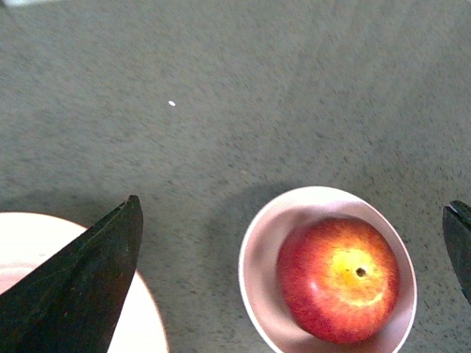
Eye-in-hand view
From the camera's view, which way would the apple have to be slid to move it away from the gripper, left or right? Right
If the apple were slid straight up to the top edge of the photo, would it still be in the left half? No
